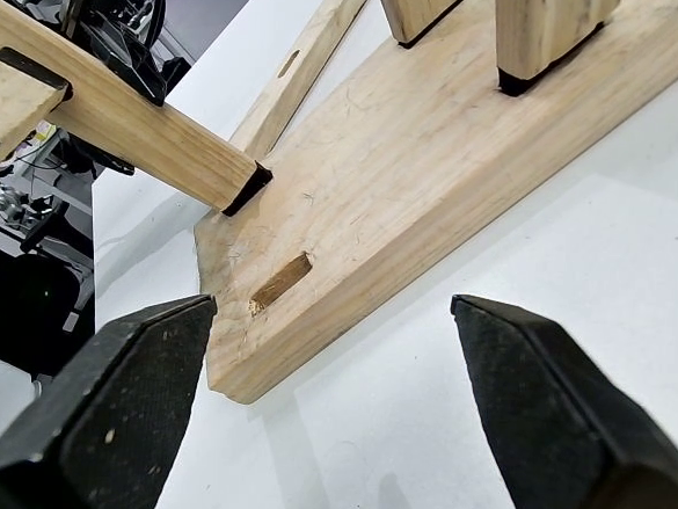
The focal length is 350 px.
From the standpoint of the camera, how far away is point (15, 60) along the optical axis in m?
0.162

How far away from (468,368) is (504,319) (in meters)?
0.023

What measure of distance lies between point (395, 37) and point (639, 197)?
0.159 m

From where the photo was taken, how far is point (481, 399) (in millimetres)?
83

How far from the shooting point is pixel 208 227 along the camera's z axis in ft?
0.810

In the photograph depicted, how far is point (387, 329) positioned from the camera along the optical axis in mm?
143

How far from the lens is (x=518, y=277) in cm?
12.5

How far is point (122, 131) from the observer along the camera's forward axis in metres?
0.190

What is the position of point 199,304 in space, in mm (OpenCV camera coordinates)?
(-37, 13, 92)

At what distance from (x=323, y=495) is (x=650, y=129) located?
17.5cm

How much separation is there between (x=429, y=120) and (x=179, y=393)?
146mm

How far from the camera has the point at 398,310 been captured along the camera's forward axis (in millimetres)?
145

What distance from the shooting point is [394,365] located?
133 mm

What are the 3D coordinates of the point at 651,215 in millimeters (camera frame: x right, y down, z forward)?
(99, -12, 113)

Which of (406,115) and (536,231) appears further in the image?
(406,115)

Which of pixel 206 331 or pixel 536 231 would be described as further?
pixel 536 231

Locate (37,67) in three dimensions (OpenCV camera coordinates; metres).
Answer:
(-0.137, -0.085, 0.165)

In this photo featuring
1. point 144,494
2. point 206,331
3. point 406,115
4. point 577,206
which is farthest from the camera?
point 406,115

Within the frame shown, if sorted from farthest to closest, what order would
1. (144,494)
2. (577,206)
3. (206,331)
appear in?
(577,206), (206,331), (144,494)

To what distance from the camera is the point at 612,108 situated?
0.130 meters

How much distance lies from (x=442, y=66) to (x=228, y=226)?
150mm

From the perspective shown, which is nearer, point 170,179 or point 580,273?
point 580,273

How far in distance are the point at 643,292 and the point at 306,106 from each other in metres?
0.264
